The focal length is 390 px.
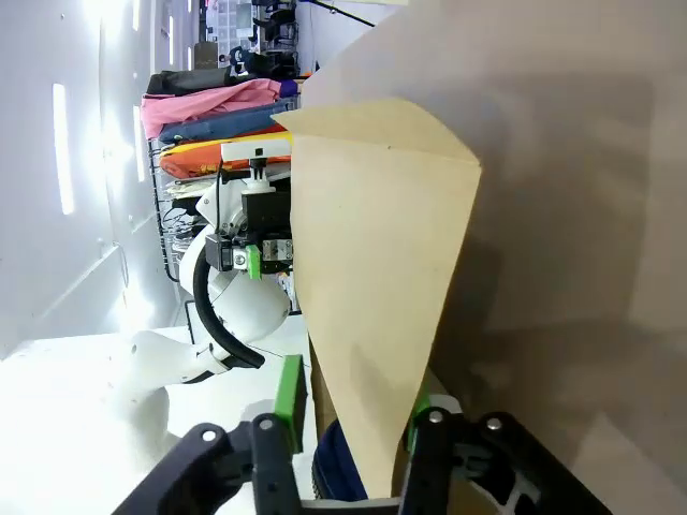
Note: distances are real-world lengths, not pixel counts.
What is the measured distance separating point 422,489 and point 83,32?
419.0cm

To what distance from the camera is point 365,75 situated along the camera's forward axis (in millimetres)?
352

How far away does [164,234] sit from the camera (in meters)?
1.889

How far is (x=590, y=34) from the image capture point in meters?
0.103

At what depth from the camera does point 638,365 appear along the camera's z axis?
108mm

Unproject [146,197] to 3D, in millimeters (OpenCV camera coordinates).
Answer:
(-2762, -939, 4905)

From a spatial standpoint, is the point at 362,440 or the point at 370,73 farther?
the point at 370,73

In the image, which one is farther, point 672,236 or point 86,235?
point 86,235

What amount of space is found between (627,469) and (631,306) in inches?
2.61

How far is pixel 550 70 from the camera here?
0.427 feet

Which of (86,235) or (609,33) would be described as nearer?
(609,33)

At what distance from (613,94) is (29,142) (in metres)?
3.084

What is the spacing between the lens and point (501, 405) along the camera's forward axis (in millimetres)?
201

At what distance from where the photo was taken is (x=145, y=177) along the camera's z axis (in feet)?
16.007

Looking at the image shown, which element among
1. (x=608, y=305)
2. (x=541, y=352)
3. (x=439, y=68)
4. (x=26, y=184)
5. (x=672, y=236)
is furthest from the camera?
(x=26, y=184)

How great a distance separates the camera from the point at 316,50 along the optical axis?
445.6cm

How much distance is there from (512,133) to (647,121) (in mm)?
77

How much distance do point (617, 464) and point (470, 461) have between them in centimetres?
7.9

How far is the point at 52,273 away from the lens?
231.3 centimetres

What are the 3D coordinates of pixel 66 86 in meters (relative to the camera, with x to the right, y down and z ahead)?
(-2.366, -1.520, 2.448)

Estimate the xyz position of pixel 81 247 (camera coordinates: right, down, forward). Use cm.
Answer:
(-230.6, -15.7, 286.7)

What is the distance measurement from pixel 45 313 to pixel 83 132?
5.811ft

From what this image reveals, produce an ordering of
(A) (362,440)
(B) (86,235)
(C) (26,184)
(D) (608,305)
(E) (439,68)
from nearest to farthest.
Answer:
(D) (608,305) → (A) (362,440) → (E) (439,68) → (C) (26,184) → (B) (86,235)
